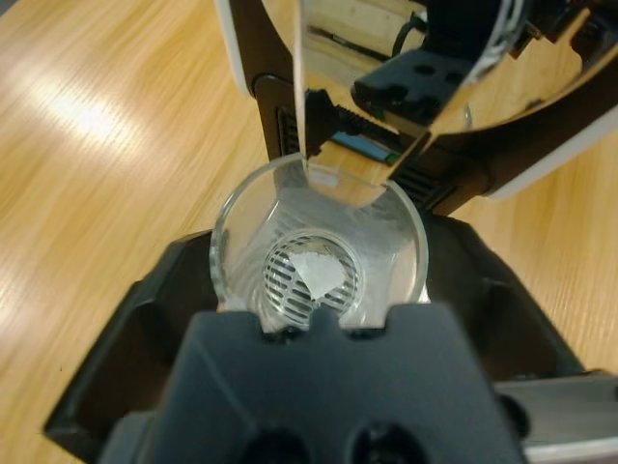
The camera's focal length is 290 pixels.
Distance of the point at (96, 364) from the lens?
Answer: 61 millimetres.
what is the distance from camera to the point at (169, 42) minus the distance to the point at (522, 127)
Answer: 171 millimetres.
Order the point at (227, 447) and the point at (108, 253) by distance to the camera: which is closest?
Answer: The point at (227, 447).
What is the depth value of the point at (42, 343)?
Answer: 177 millimetres.
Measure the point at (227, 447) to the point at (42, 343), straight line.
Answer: 214 millimetres.
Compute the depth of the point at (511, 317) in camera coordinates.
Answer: 73 millimetres.
